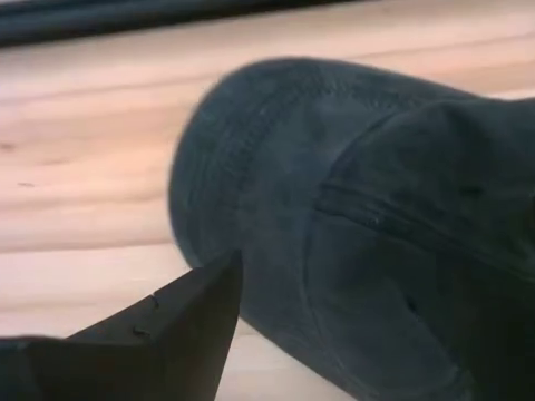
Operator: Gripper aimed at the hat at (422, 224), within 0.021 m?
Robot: No
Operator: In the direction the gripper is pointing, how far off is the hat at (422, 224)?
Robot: Estimated 5 cm.
